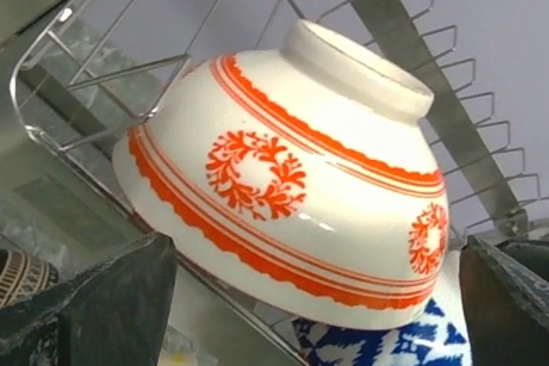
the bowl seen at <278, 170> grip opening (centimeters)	9.1
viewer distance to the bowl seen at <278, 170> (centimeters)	15.1
